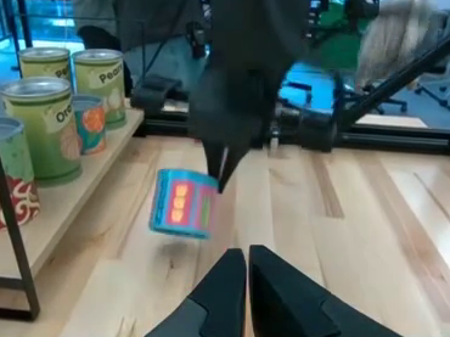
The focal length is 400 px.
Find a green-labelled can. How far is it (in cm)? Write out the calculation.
Location: (46, 62)
Opposite edges: (21, 65), (69, 65)
Apparent size = 69 − 21 = 48 px
Real size ≈ 5.9 cm
Distance from the camera = focal length × real size ÷ apparent size = 400 × 5.9 ÷ 48 = 49.2 cm
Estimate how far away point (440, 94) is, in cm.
361.1
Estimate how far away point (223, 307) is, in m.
0.070
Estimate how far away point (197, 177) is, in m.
0.369
